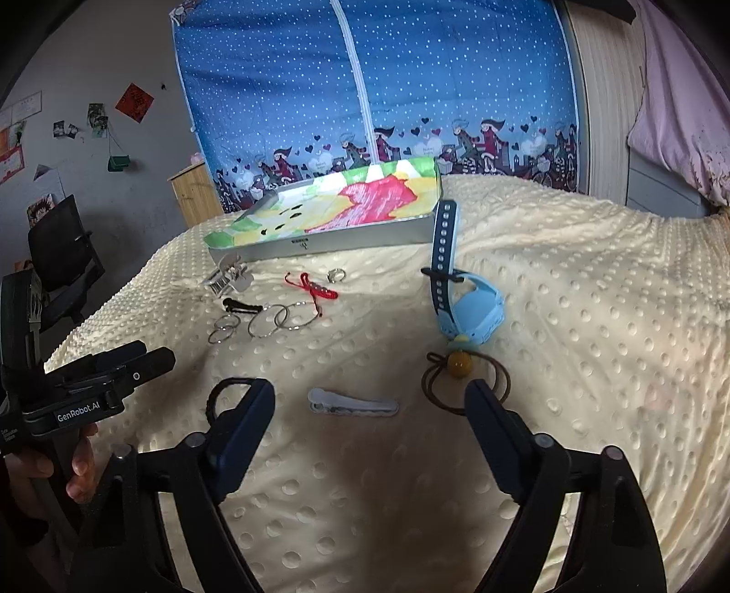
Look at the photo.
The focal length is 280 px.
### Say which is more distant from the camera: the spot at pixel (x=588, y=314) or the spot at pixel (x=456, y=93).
the spot at pixel (x=456, y=93)

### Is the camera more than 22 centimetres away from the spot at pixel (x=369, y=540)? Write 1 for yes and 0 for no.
0

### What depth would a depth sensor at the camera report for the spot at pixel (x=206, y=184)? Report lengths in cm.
roughly 126.6 centimetres

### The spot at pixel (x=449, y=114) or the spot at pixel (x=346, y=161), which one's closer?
the spot at pixel (x=449, y=114)

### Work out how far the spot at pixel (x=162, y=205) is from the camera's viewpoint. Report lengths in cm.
roughly 184.6 centimetres

